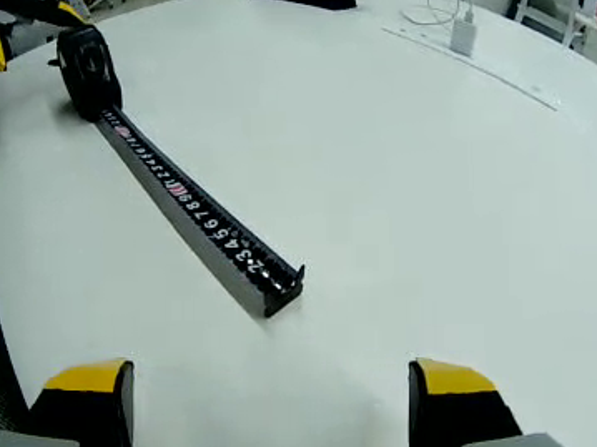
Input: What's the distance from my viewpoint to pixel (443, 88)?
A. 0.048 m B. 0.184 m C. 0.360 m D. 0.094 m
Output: C
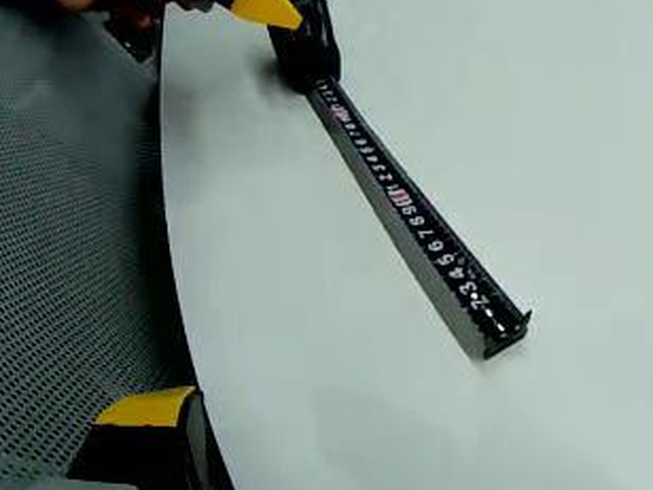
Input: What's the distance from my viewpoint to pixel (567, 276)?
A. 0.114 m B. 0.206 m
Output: B
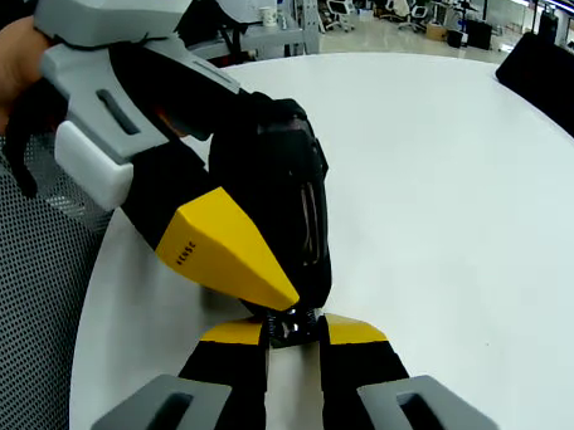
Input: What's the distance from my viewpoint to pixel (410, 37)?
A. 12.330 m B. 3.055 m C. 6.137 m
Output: B
